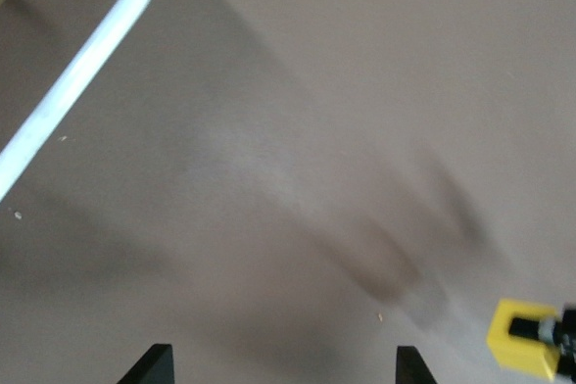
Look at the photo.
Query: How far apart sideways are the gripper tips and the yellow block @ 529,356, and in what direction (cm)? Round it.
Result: Right 19 cm.
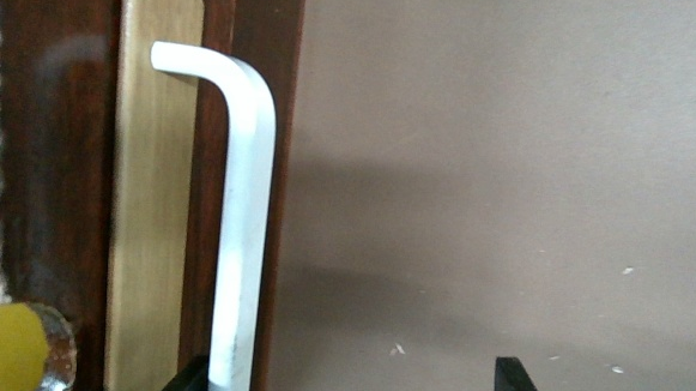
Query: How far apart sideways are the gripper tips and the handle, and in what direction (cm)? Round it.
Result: Left 3 cm.
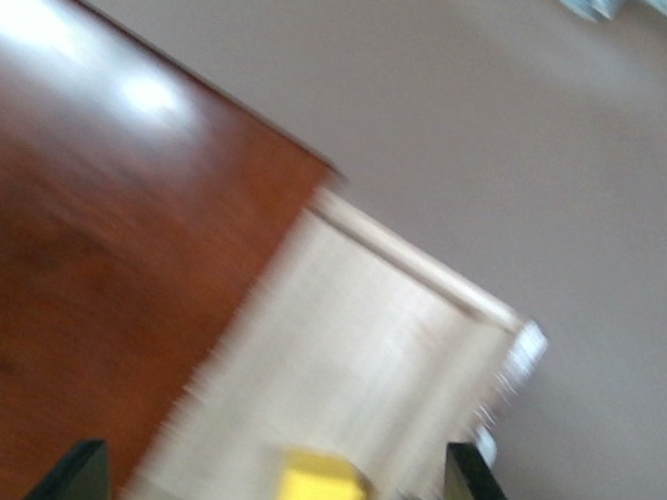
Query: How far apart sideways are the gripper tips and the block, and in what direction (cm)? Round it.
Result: Right 2 cm.
